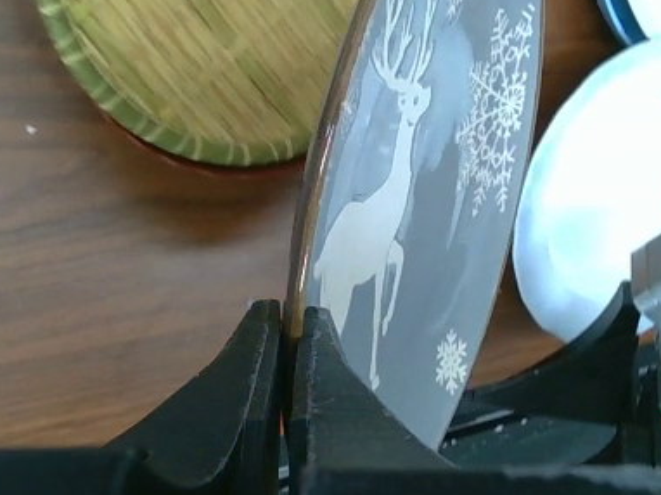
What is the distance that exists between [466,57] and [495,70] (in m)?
0.027

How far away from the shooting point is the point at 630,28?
1.314 ft

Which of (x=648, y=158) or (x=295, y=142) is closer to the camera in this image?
(x=295, y=142)

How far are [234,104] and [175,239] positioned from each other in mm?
87

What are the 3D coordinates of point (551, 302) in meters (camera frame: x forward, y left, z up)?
(0.445, -0.145, -0.035)

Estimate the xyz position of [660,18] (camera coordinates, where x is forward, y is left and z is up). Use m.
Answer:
(0.403, -0.203, 0.141)

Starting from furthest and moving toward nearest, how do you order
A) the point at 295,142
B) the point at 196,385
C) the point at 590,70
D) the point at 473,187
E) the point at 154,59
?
the point at 590,70 → the point at 295,142 → the point at 154,59 → the point at 473,187 → the point at 196,385

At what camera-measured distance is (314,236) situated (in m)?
0.128

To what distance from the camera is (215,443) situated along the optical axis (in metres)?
0.076

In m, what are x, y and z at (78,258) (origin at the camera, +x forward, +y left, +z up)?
(0.333, 0.124, -0.005)

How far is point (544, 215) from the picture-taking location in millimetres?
424

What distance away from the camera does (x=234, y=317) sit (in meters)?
0.382

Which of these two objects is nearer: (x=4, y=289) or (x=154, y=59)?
(x=154, y=59)

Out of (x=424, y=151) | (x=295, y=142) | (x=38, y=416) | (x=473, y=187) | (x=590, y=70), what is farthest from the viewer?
(x=590, y=70)

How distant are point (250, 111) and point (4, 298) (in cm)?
14.8

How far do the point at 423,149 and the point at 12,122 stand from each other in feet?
0.648

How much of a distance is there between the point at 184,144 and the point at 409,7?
152 millimetres

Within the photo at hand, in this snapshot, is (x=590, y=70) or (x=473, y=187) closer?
(x=473, y=187)

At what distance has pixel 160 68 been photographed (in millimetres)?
283

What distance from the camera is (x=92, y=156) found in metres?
0.321

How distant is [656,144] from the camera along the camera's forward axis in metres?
0.452

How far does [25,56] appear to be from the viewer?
294 millimetres

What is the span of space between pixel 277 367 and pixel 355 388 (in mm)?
18
